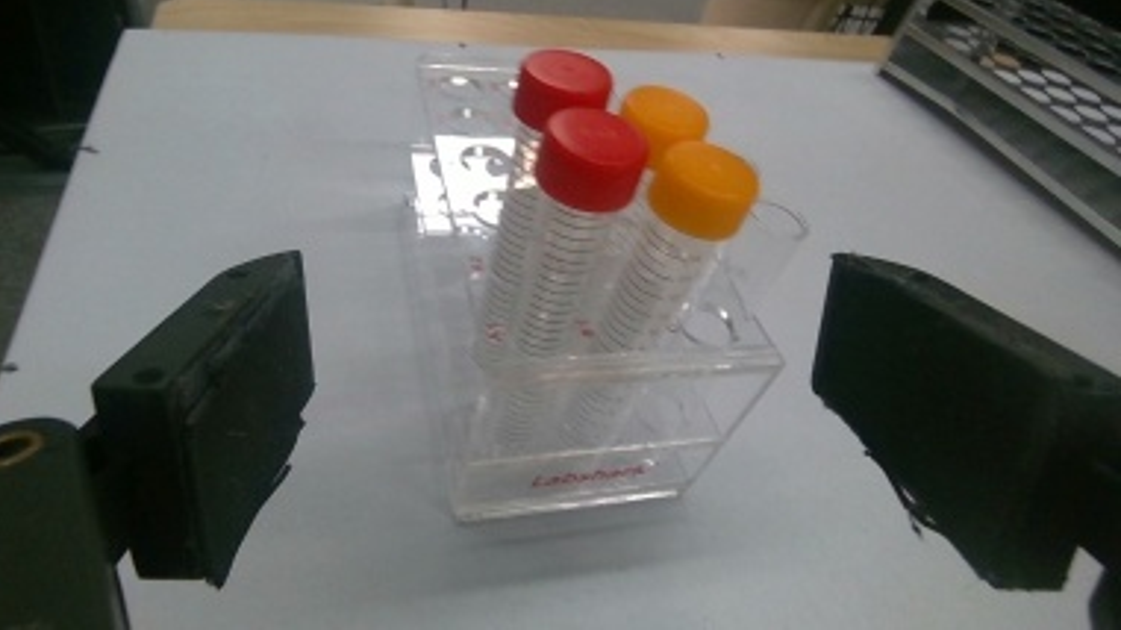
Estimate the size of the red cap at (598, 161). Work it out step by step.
True size: about 1.9 cm
Edge pixels: (543, 148), (642, 173)
Apparent size = sqrt((642 - 543)^2 + (173 - 148)^2) = 102 px
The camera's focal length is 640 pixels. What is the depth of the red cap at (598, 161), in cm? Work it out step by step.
Distance from the camera = focal length * true size / apparent size = 640 * 1.9 / 102 = 11.9 cm
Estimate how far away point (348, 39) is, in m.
0.404
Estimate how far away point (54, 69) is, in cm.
123.0
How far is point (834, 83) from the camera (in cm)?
47.8
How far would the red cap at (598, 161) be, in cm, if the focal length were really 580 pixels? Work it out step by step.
Distance from the camera = focal length * true size / apparent size = 580 * 1.9 / 102 = 10.8 cm
